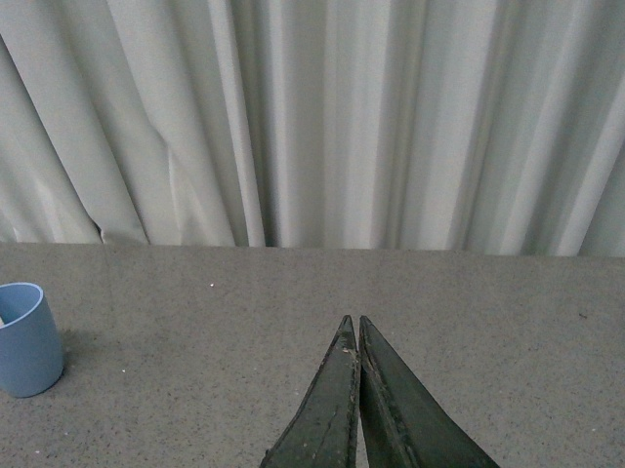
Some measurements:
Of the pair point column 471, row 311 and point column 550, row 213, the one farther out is point column 550, row 213.
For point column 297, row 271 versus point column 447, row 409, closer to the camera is point column 447, row 409.
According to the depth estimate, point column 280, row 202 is 0.654 metres from the camera.
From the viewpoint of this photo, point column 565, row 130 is 0.585 metres away.
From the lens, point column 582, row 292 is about 0.573 metres away.
